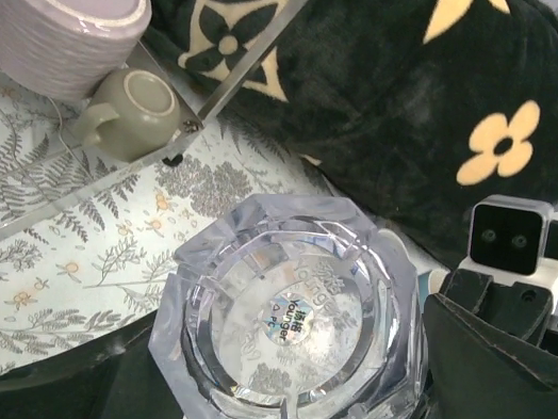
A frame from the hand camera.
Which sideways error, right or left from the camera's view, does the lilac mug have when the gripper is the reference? left
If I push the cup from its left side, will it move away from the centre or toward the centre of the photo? toward the centre
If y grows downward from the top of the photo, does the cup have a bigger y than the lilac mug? yes
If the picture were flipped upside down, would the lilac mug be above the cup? no
